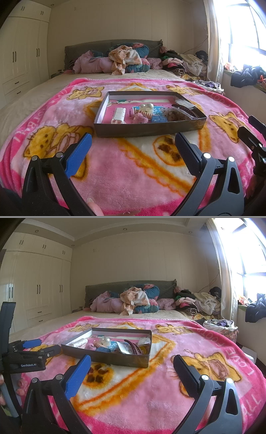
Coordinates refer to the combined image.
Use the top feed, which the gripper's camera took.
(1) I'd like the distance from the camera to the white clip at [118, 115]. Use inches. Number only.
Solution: 9.6
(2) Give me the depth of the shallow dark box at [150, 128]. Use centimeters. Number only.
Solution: 22.3
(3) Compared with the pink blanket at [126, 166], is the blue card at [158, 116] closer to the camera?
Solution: no
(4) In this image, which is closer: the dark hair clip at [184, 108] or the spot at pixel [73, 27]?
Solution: dark hair clip at [184, 108]
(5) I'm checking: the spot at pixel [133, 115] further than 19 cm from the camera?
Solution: yes
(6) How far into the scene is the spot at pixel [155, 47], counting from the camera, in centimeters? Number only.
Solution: 184.6
